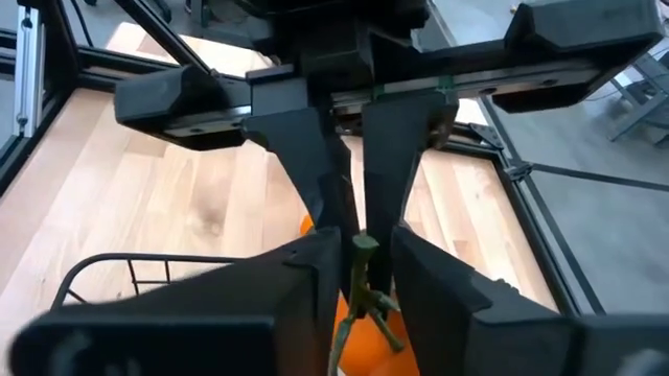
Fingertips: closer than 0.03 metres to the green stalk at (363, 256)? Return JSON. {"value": true}
